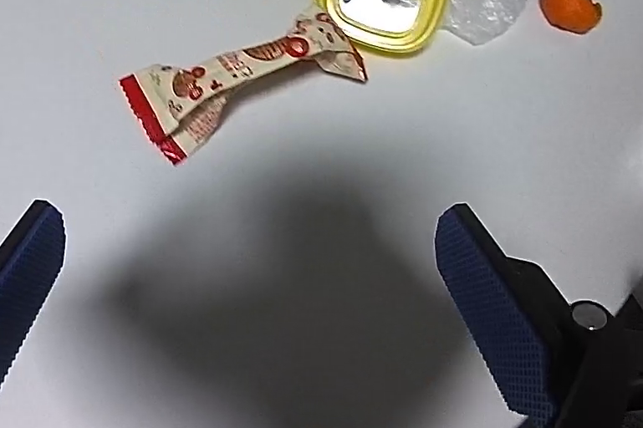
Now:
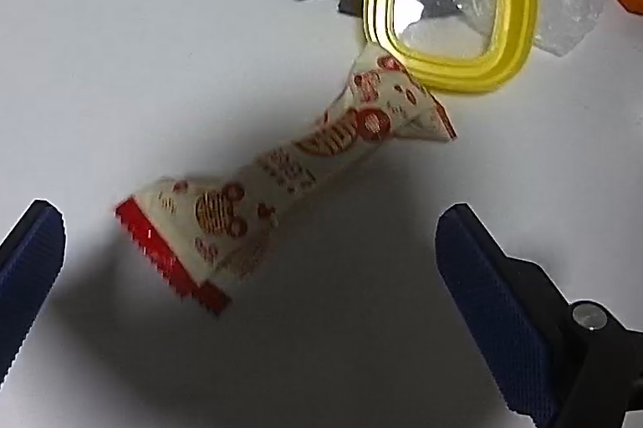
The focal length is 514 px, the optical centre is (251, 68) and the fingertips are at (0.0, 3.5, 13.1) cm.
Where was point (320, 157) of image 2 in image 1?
[258, 60]
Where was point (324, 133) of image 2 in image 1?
[264, 46]
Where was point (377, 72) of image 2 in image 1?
[311, 20]
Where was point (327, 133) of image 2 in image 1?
[266, 47]
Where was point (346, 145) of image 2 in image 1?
[276, 56]
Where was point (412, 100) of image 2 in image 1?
[330, 41]
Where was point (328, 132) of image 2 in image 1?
[267, 47]
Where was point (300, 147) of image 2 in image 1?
[246, 52]
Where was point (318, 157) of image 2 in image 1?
[257, 59]
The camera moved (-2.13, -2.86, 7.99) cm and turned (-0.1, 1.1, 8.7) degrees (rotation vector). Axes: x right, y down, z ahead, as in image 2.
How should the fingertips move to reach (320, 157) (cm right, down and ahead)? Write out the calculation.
Match in image 1: (258, 60)
Lens distortion: small
Without the rotation = (258, 60) rotated by (0.1, -1.1, -8.7) degrees = (247, 59)
Parallax in y = 59 − 157 = -98 px
Pixels from centre = 59 − 68 = -9 px
Depth = (focal length × move down − pixels from centre × move ahead) ÷ parallax = (514 × (-2.86) − (-9) × 7.99) ÷ (-98) = (-1470.04 − (-71.91)) ÷ (-98) = -1398.13 ÷ (-98) = 14.3 cm
Right of the camera = (x − centre x) × depth ÷ focal length = (320 − 251) × 14.3 ÷ 514 = 1.9 cm
Down from the camera = (y − centre y) × depth ÷ focal length = (157 − 68) × 14.3 ÷ 514 = 2.5 cm
From the fingertips = (right, down, depth) − fingertips = (1.9, 2.5, 14.3) − (0.0, 3.5, 13.1) = (1.9, -1.0, 1.2) cm
If I closed now, would that point be between the fingertips? maybe
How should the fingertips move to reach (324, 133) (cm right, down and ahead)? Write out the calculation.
Match in image 1: (264, 46)
Lens distortion: small
Without the rotation = (264, 46) rotated by (0.1, -1.1, -8.7) degrees = (251, 44)
Parallax in y = 44 − 133 = -89 px
Pixels from centre = 44 − 68 = -24 px
Depth = (focal length × move down − pixels from centre × move ahead) ÷ parallax = (514 × (-2.86) − (-24) × 7.99) ÷ (-89) = (-1470.04 − (-191.76)) ÷ (-89) = -1278.28 ÷ (-89) = 14.4 cm
Right of the camera = (x − centre x) × depth ÷ focal length = (324 − 251) × 14.4 ÷ 514 = 2.0 cm
Down from the camera = (y − centre y) × depth ÷ focal length = (133 − 68) × 14.4 ÷ 514 = 1.8 cm
From the fingertips = (right, down, depth) − fingertips = (2.0, 1.8, 14.4) − (0.0, 3.5, 13.1) = (2.0, -1.7, 1.3) cm
If I closed now, would that point be between the fingertips? no
